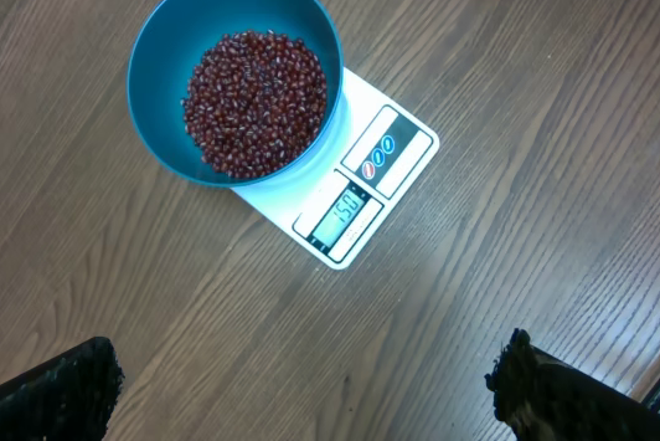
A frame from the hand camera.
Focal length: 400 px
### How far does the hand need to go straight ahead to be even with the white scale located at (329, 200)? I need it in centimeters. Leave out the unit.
26.4

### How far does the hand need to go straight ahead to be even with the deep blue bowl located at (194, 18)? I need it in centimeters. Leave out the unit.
30.2

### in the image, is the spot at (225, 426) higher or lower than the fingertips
lower

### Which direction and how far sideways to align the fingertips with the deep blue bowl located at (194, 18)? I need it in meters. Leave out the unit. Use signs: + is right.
-0.102

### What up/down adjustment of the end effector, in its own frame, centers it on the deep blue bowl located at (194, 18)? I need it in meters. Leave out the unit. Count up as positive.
0.075

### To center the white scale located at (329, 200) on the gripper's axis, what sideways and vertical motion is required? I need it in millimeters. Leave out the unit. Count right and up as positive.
[12, -74]

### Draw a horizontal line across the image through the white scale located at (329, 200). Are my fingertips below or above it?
below

